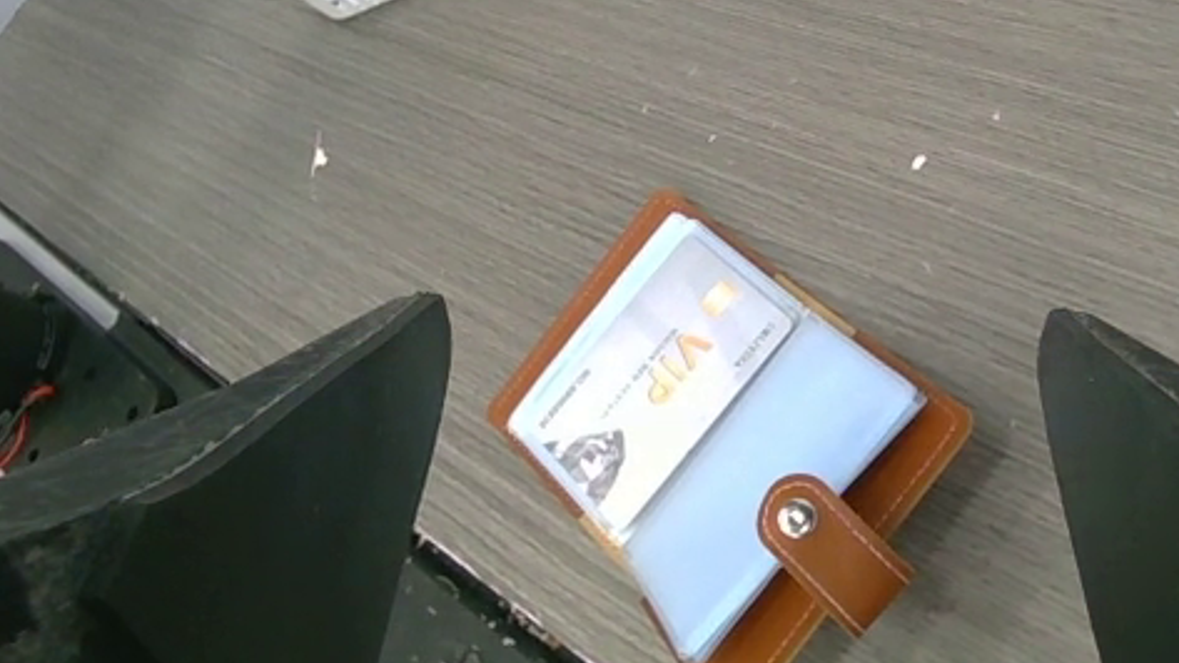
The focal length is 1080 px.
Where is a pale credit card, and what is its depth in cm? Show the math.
Location: (679, 355)
Endpoints: (563, 480), (734, 272)
Size in the image = √((734 - 563)² + (480 - 272)²) = 269 px
Physical size ≈ 8.8 cm
Depth = focal length × physical size / size in the image = 1080 × 8.8 / 269 = 35.3 cm
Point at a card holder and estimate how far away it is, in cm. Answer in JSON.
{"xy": [823, 529], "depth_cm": 26.5}
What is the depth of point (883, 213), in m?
0.355
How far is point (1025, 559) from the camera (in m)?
0.294
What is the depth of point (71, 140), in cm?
56.5
